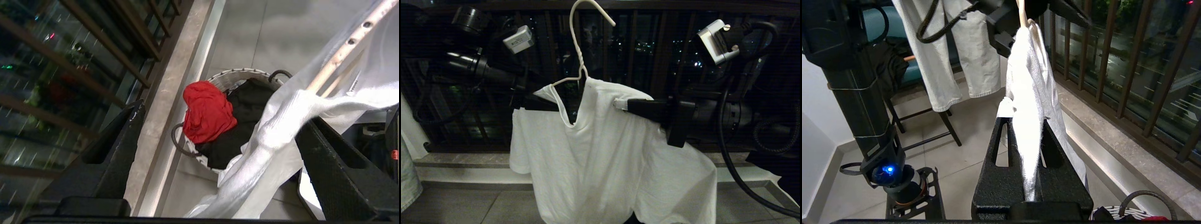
Which one is deeper in the image, the laundry basket at x=246, y=73 or the spot at pixel x=64, y=32? Answer in a sentence. The laundry basket at x=246, y=73 lies farther out.
Where along the depth axis is the black garment at x=246, y=124, counting from the camera? Tell me briefly. Close to 668mm.
In this photo, does the red cloth at x=207, y=112 lie less than 1200mm from the point the shot was taken from? Write 1 for yes and 0 for no. 1
